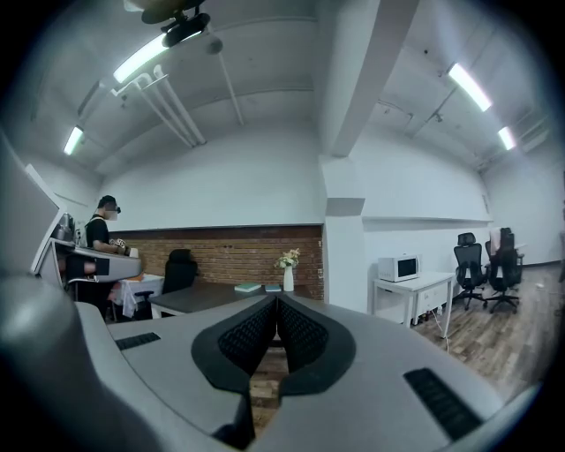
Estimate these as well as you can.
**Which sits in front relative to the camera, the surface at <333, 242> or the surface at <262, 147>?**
surface at <333, 242>

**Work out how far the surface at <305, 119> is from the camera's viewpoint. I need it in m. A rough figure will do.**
1.6

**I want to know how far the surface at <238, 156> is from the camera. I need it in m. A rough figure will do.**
1.5

